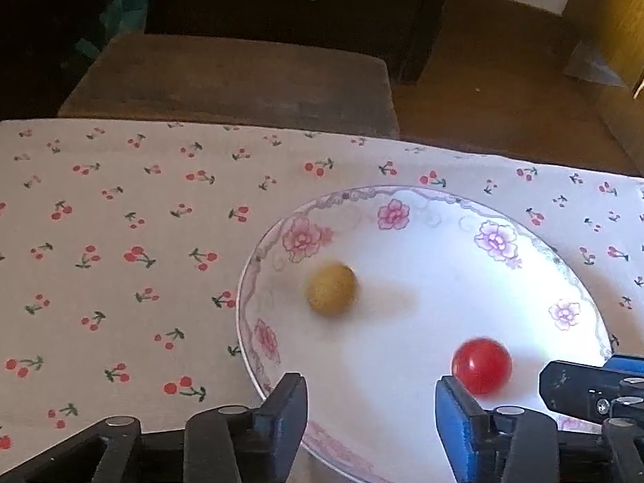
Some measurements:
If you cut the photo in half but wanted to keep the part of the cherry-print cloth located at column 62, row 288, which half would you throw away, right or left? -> right
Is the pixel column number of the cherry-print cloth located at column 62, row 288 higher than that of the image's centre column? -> no
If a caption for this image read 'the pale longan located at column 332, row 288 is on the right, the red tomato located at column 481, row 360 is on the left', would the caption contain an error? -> yes
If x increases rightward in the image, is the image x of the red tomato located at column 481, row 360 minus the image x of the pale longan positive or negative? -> positive
